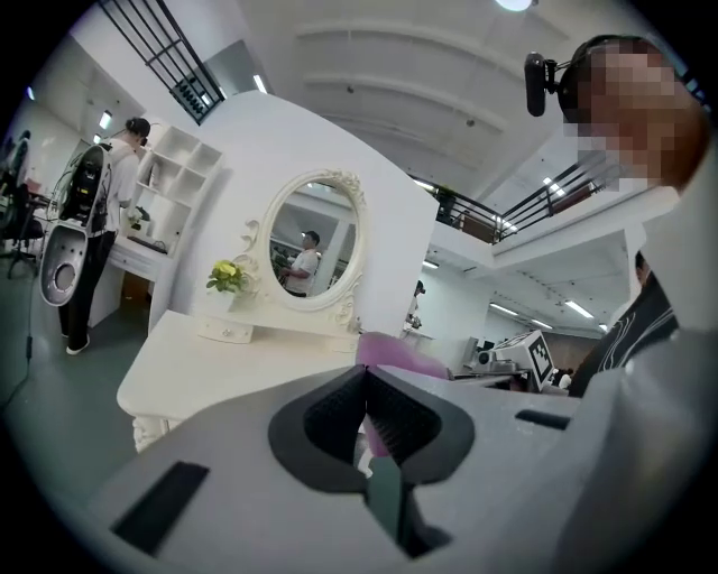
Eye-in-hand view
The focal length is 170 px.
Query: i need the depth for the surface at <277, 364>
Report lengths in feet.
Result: Roughly 1.5ft
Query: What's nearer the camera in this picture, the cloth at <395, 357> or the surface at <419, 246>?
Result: The cloth at <395, 357>
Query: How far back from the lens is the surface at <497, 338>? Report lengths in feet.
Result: Roughly 12.9ft
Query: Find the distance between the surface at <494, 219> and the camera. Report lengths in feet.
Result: Roughly 10.0ft
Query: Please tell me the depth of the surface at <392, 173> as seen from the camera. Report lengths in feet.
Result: Roughly 4.3ft
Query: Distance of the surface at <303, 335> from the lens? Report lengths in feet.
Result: Roughly 2.5ft
